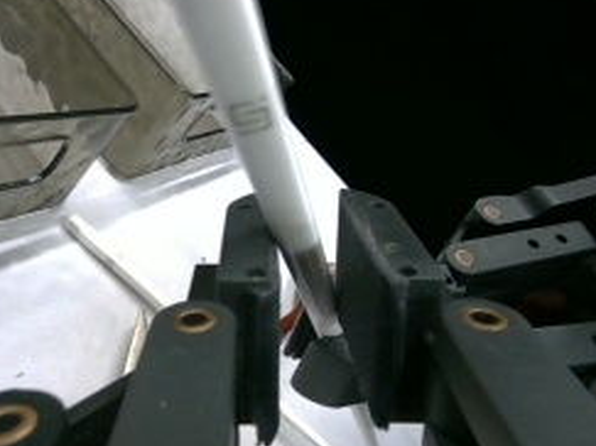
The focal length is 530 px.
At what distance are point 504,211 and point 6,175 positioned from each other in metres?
0.234

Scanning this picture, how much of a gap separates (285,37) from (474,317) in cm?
119.1

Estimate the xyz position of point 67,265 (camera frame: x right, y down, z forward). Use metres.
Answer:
(-0.115, 0.021, 0.259)

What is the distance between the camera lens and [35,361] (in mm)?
219

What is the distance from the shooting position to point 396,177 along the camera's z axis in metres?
1.172

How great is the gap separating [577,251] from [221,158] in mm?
309

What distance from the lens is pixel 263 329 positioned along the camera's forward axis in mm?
76

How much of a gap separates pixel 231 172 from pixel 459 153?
0.796 m

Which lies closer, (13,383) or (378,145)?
(13,383)

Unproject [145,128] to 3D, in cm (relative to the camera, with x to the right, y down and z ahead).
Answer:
(-8.9, -5.5, 30.3)

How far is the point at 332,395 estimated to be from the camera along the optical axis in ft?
0.403

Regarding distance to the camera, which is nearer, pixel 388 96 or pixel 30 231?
pixel 30 231

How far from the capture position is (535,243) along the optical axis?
15.0 cm

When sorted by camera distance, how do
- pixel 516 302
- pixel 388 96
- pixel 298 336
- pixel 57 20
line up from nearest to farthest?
pixel 298 336, pixel 516 302, pixel 57 20, pixel 388 96

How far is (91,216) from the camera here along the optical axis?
0.290 m

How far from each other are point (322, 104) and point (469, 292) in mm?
1083

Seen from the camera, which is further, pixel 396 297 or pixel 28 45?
pixel 28 45

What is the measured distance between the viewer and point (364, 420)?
34.9 centimetres

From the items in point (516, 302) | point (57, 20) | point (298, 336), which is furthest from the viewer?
point (57, 20)

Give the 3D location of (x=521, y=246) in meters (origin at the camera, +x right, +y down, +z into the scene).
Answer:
(0.060, 0.006, 0.147)

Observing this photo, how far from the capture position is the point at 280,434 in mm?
292

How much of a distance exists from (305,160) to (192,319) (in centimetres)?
45.6

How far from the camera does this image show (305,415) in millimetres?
313
